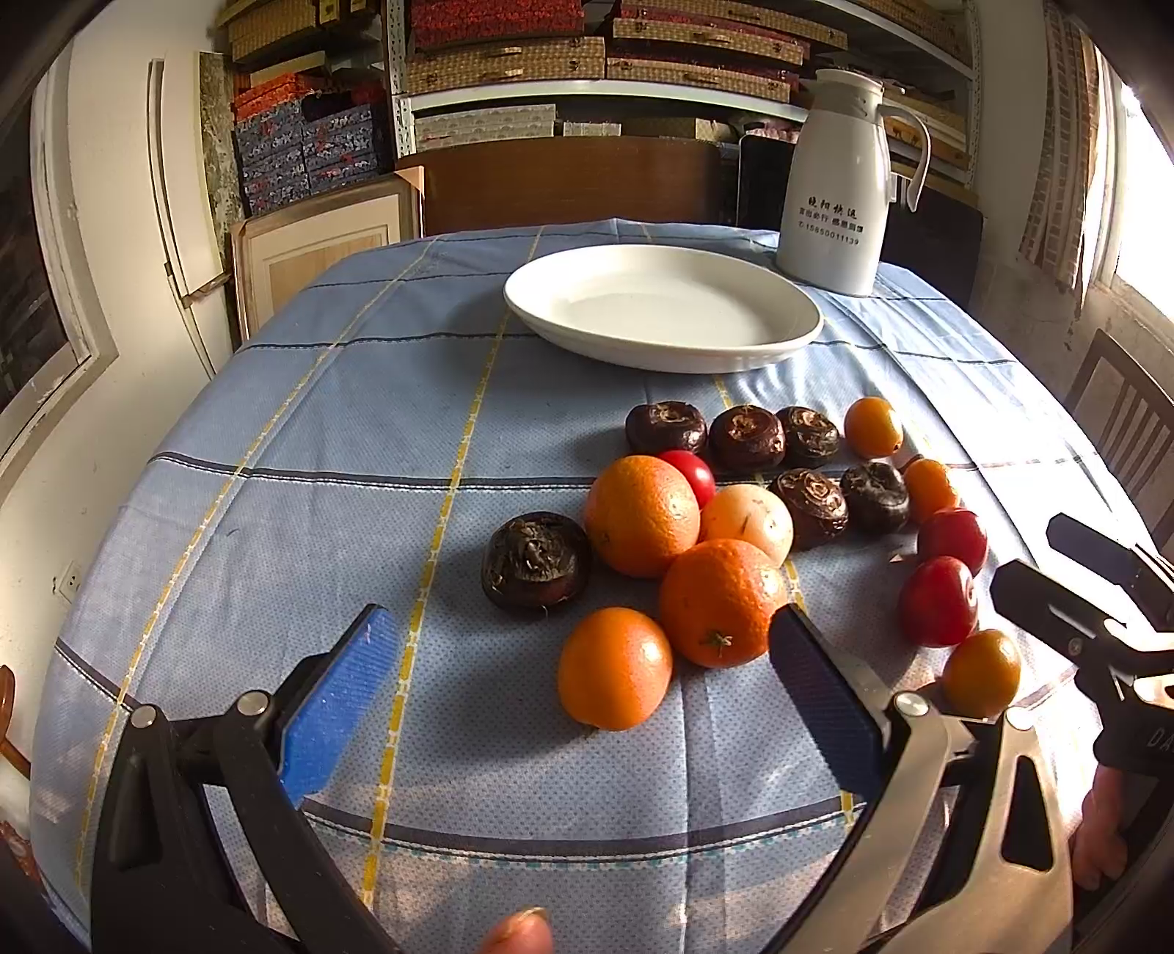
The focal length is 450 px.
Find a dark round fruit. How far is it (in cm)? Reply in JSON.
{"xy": [536, 564], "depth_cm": 15.9}
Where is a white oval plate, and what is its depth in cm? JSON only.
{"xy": [637, 306], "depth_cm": 37.4}
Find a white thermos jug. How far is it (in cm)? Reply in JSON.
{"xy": [841, 187], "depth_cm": 37.6}
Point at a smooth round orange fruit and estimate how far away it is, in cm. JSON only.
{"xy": [617, 657], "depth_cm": 12.5}
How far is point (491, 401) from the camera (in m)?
0.278
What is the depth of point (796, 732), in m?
0.130
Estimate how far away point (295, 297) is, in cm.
45.2
